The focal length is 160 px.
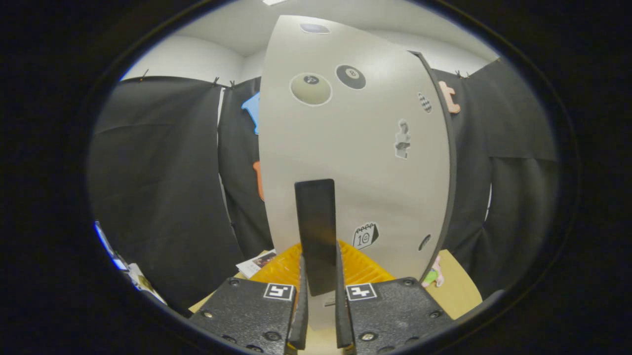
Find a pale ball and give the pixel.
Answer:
(311, 88)

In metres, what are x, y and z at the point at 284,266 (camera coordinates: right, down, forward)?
(-0.025, 0.067, 0.091)

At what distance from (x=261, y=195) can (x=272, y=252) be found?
0.39 meters

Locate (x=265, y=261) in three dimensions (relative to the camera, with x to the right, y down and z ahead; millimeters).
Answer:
(-259, 441, 619)

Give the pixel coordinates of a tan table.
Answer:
[456,291]

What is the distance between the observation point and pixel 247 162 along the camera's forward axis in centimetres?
90.0

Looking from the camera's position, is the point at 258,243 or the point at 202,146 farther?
the point at 258,243

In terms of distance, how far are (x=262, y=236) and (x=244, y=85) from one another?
124.4 cm

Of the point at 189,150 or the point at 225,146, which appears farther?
the point at 225,146

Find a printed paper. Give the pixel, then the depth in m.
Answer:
(256, 263), 0.599 m

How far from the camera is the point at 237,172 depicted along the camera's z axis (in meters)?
0.90

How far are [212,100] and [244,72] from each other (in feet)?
2.43

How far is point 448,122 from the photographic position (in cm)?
24.1

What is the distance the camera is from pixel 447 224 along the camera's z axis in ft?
0.91

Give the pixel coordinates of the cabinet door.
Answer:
(355,147)

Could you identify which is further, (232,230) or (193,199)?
(232,230)

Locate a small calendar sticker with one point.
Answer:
[366,234]

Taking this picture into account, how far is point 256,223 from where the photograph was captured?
910mm

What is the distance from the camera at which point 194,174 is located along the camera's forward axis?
72.7 centimetres

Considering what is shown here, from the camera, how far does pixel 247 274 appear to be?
50.0 centimetres

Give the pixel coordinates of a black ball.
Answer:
(350, 77)

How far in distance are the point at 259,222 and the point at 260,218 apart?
0.04 m

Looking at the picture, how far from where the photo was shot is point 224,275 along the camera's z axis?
774 mm
